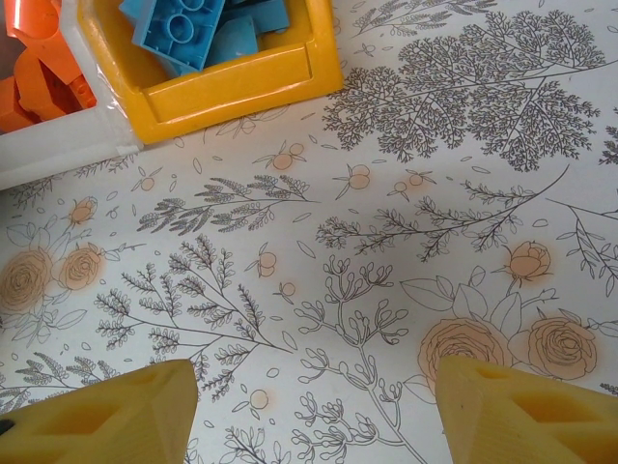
Gripper needs to go left or right to reach the yellow bin at x=241, y=81?
left
Up or down in the image to point at the yellow bin at x=241, y=81?
up
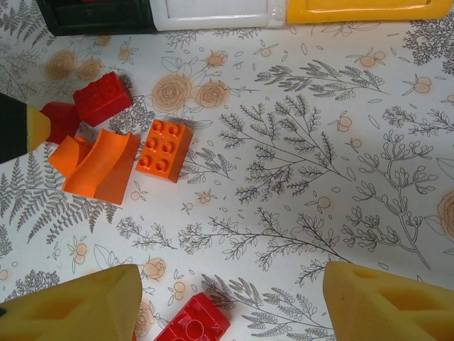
Gripper needs to go left or right to reach the red brick at x=193, y=326?
left
Up or down in the image to point at the red brick at x=193, y=326?
down
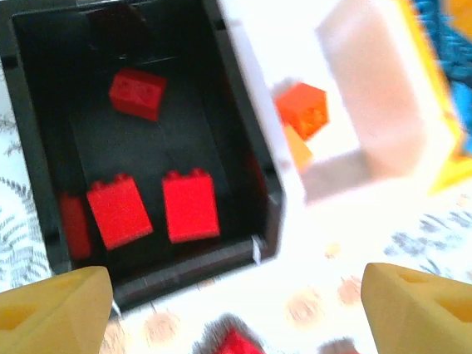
Gripper needs to go left or right to reach the white bin at x=394, y=69?
right
Up or down in the image to point at the black bin at x=32, y=144?
up
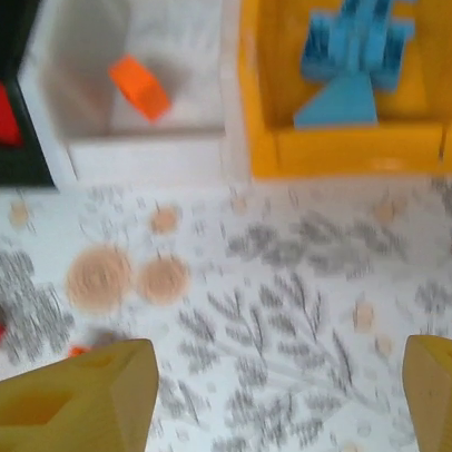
Gripper needs to go left or right to reach the yellow bin at x=356, y=153?
right
